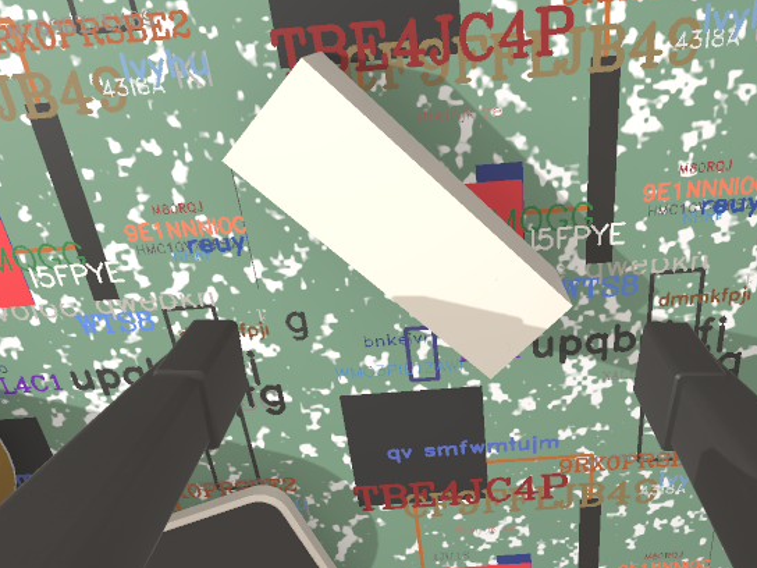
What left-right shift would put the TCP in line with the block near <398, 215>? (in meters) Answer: 0.011 m to the left.
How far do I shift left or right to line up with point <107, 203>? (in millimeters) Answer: Should be 98 mm to the left.
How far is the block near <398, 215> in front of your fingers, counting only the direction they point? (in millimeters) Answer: That'd be 33 mm.
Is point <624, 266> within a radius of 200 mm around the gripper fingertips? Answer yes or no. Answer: Yes.
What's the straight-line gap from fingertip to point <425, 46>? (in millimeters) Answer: Point <425, 46> is 85 mm away.
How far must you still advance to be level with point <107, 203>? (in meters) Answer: About 0.059 m along the axis.
